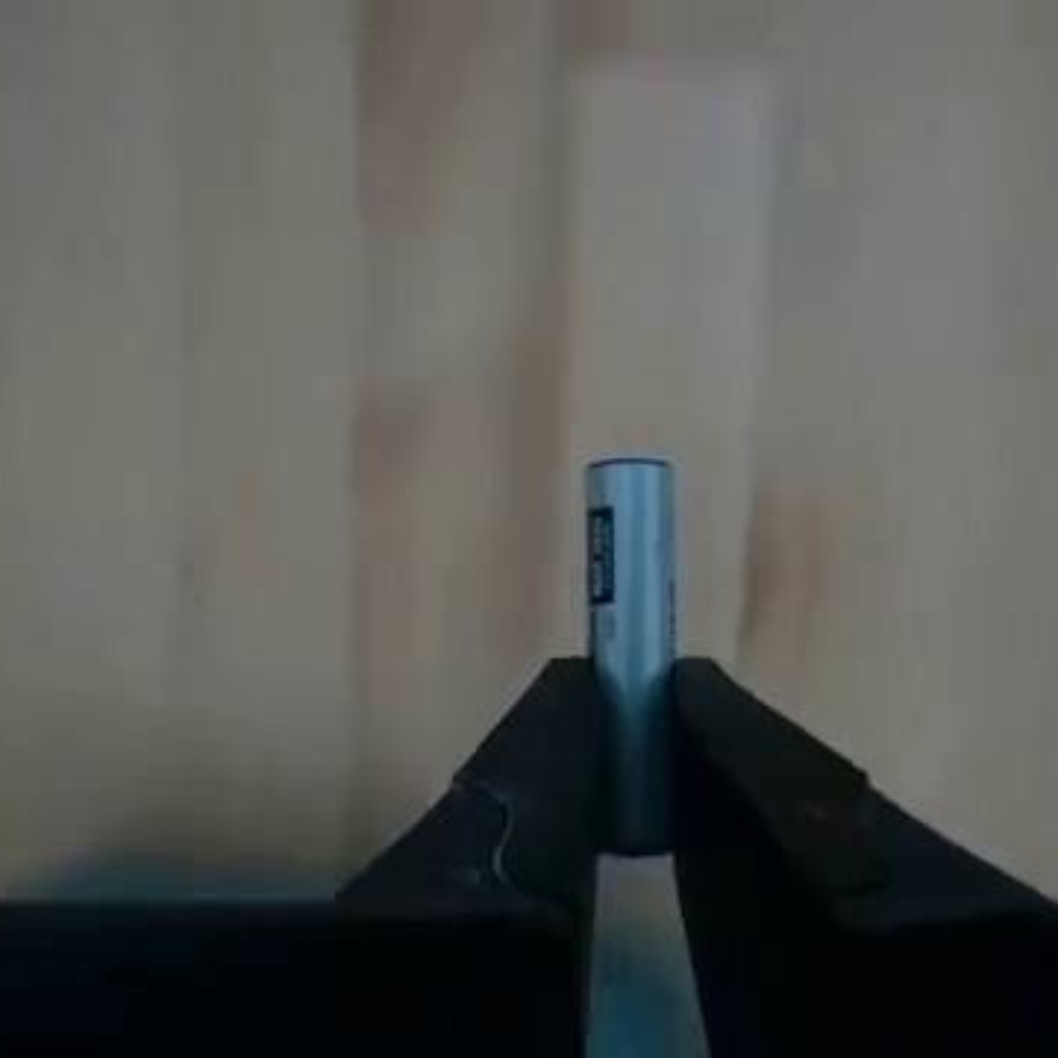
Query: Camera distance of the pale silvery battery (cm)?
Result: about 10.5 cm
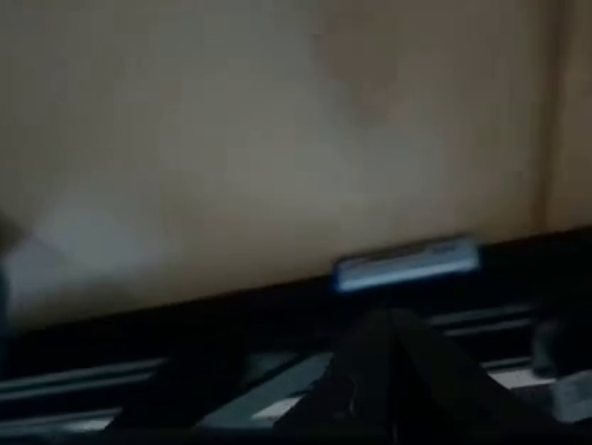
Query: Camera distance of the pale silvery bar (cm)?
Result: about 13.2 cm
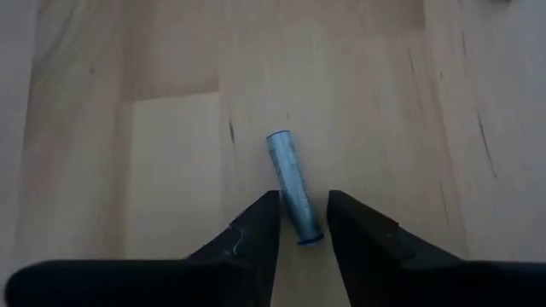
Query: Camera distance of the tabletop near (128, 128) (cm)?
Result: about 12.1 cm
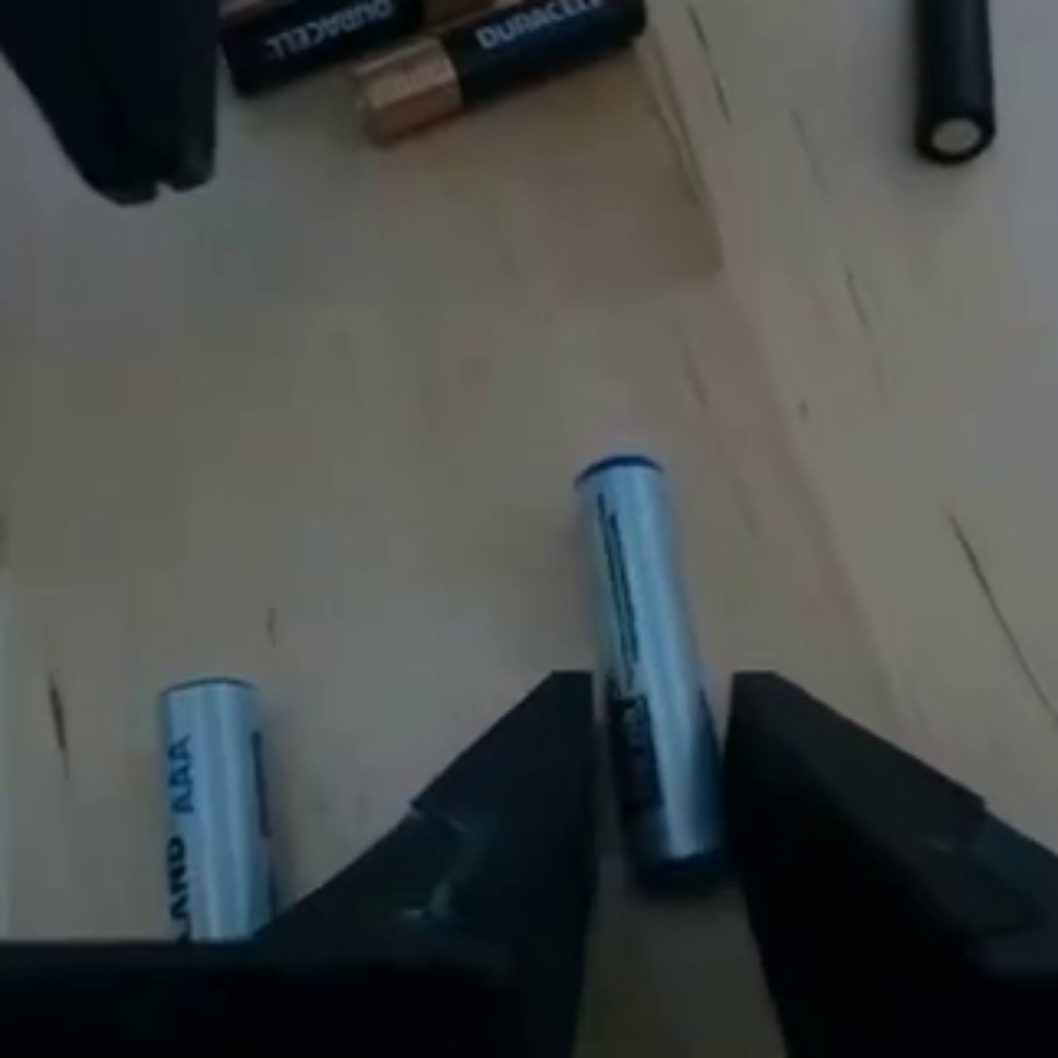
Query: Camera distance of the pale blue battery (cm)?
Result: about 9.9 cm
